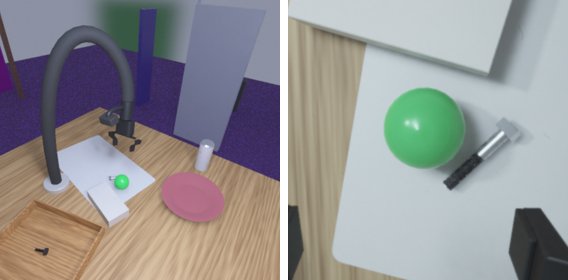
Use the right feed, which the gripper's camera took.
Camera-wise, the bolt located at (484, 152) or the ball located at (424, 128), which is closer?
[A] the ball
[B] the bolt
A

distance camera the point at (457, 232)
[A] 18.3 centimeters
[B] 28.6 centimeters
B

Which sits further from the lens, the point at (347, 111) or the point at (456, 62)?
[A] the point at (347, 111)
[B] the point at (456, 62)
A

For this image, determine the depth of the point at (292, 24).
[A] 17.8 centimeters
[B] 28.2 centimeters
B

From the camera's point of view, which is nearer: the point at (352, 40) or the point at (484, 38)?
[A] the point at (352, 40)
[B] the point at (484, 38)
B

How much is the distance from the bolt located at (484, 152) to the ball located at (424, 128)?
[A] 13.5 centimeters
[B] 6.2 centimeters
[C] 9.1 centimeters
[D] 4.2 centimeters
B

